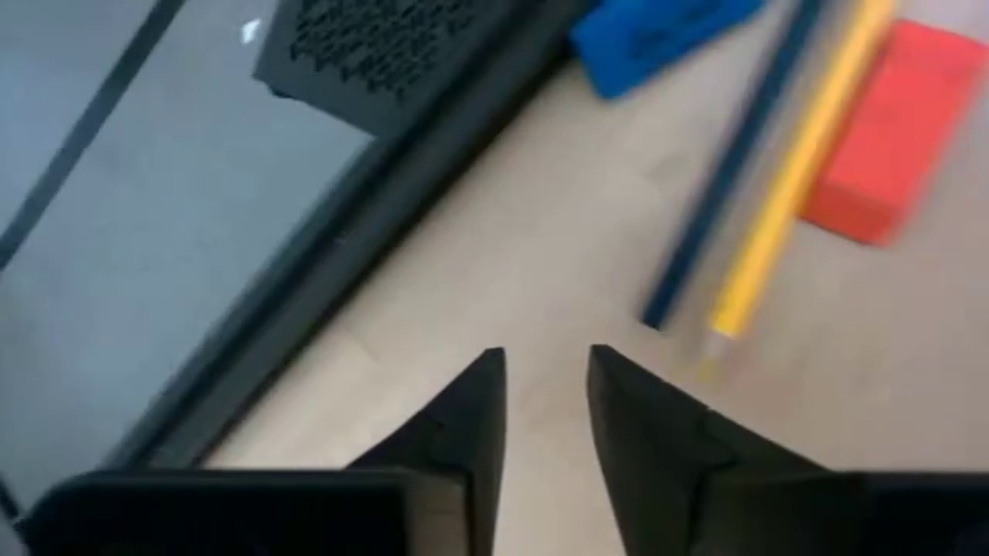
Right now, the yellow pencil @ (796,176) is 7.6 cm from the gripper tips.
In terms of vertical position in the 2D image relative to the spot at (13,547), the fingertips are further up.
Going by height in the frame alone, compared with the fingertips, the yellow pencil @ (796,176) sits higher.
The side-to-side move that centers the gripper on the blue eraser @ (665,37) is 3.1 cm to the right.
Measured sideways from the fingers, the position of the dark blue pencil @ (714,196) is 4.7 cm to the right.
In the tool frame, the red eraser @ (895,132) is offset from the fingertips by 8.2 cm to the right, 4.7 cm up and 2.4 cm forward.
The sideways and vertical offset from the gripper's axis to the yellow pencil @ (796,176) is 6.2 cm to the right and 3.7 cm up.
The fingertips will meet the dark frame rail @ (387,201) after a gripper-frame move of 4.1 cm to the left, 2.7 cm up and 4.1 cm forward.
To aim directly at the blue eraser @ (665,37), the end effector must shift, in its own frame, up.
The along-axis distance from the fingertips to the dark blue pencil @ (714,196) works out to 3.5 cm.
